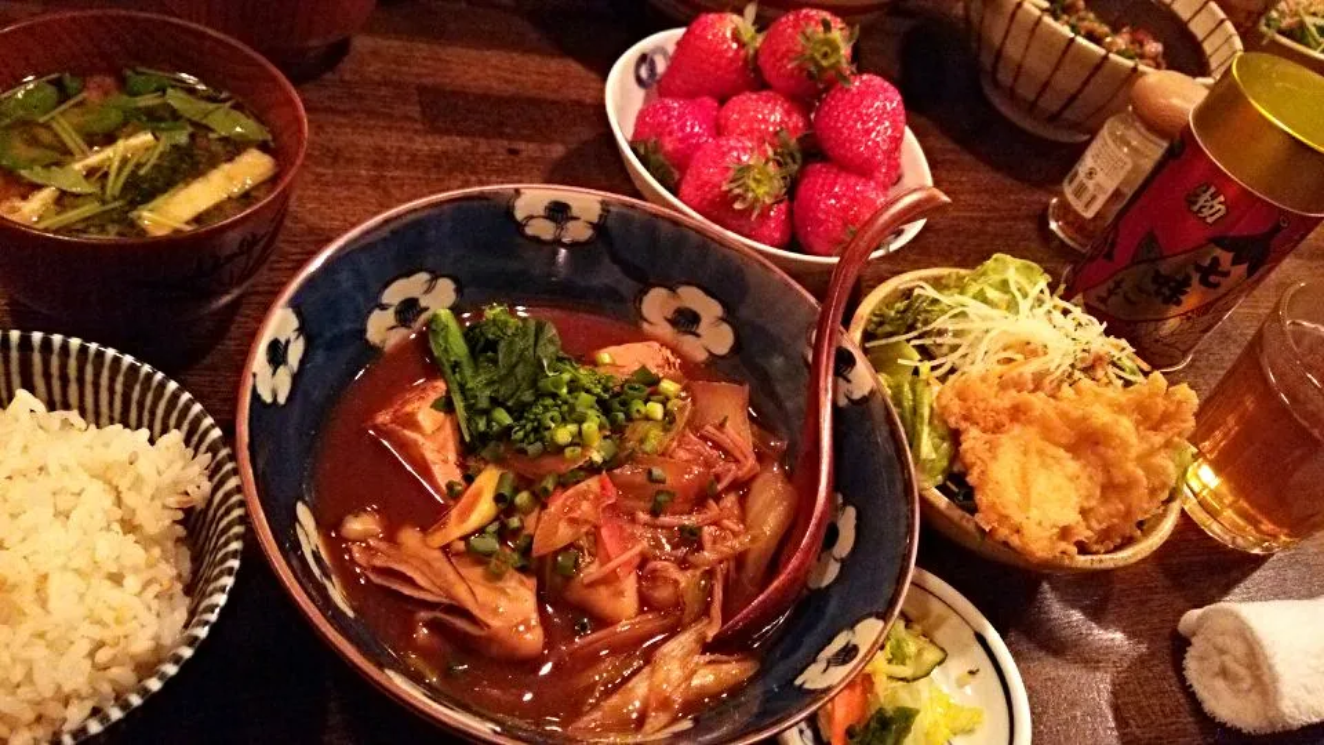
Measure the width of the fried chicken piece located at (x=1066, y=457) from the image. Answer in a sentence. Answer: I'd put it at 7 centimetres.
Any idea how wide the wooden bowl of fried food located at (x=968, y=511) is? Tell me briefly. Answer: About 12 centimetres, judging by the image.
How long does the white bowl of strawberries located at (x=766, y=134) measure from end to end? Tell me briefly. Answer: About 14 centimetres, I think.
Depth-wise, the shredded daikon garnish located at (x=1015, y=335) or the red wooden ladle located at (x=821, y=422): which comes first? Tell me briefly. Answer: the red wooden ladle
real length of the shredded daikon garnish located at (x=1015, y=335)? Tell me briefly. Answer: around 10 centimetres
